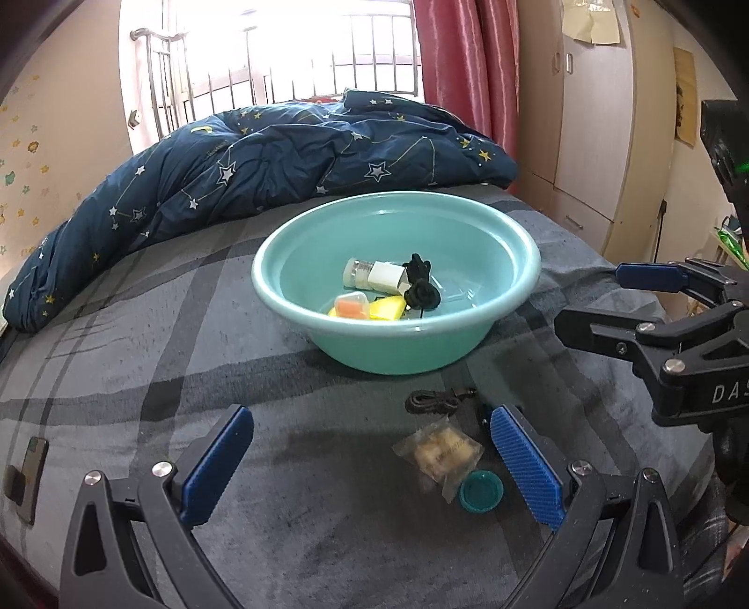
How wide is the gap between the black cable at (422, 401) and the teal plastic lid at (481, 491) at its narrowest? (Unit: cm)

5.5

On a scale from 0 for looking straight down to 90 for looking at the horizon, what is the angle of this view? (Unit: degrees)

50

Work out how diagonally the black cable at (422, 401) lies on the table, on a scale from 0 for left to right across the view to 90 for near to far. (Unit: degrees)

8

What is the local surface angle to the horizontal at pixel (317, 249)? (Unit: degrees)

66

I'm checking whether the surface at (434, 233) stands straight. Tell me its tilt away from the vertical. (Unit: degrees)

20

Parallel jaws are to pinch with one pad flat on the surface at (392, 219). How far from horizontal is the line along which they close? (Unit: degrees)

27

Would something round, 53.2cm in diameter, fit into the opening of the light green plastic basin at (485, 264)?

No

